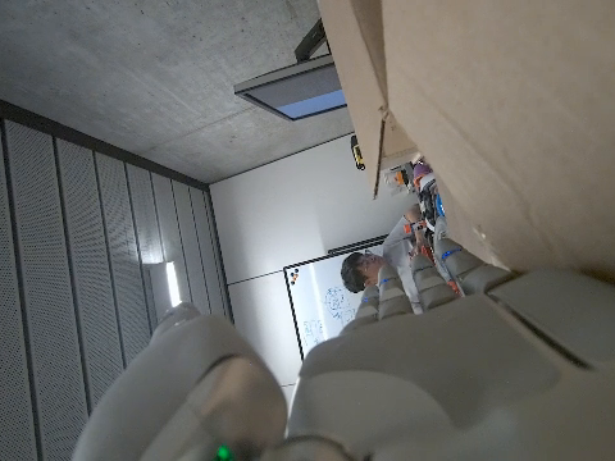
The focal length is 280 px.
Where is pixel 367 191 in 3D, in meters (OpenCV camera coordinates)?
(0.467, -0.274, 2.208)

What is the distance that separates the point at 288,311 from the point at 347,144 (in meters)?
1.336

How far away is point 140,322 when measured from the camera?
63.92 inches

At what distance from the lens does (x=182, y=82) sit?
144.0 centimetres

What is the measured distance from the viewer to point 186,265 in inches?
82.08

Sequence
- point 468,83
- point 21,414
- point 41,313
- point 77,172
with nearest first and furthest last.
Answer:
point 468,83 < point 21,414 < point 41,313 < point 77,172

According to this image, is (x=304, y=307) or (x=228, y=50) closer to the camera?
(x=228, y=50)

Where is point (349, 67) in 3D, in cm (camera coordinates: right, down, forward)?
(3.0, -10.6, 20.7)

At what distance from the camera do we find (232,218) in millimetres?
2510

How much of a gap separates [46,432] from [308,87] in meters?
1.552

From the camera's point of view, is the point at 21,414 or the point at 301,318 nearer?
the point at 21,414

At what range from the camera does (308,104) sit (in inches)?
46.89

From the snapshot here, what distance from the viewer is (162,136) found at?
1805 mm

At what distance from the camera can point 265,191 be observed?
2.450 meters

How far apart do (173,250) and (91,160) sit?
26.29 inches

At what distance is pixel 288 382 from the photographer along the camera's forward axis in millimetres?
2231

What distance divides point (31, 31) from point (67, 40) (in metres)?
0.096

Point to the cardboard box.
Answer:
[543,128]
